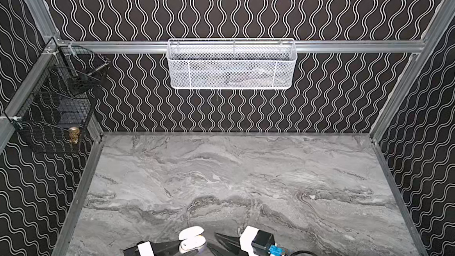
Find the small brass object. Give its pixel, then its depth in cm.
(73, 132), 82.5 cm
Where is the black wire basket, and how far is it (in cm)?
(63, 91), 101.8 cm
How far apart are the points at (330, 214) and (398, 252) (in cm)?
22.5
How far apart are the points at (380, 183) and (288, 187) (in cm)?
34.4
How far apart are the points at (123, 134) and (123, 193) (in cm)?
31.3
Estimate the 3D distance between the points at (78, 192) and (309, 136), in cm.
95.0
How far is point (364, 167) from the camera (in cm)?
112.0
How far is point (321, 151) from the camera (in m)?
1.171
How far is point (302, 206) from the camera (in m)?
1.016
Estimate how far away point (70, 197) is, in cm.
109.1
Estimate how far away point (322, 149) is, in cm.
117.8
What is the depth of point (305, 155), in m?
1.163
